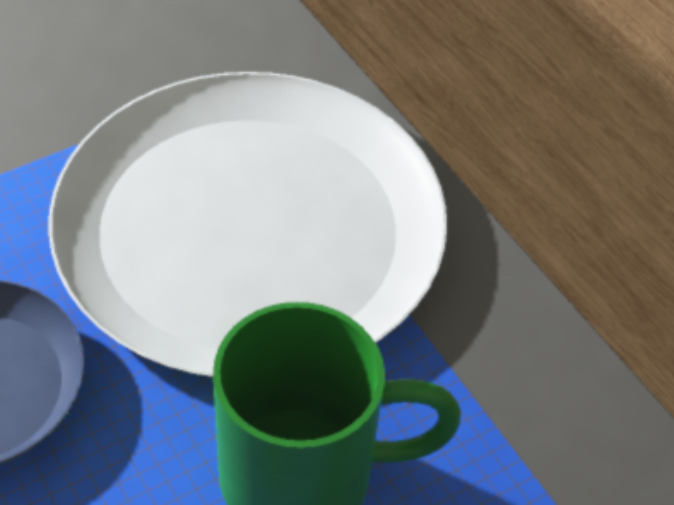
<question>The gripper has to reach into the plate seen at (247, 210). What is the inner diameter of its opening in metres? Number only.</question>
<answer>0.21</answer>
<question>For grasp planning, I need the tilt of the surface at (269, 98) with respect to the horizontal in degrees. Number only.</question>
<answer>28</answer>
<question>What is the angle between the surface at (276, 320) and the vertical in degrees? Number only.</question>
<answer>0</answer>
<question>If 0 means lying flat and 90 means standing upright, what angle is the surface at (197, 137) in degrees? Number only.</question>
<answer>1</answer>
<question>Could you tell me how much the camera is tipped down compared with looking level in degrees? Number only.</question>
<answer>52</answer>
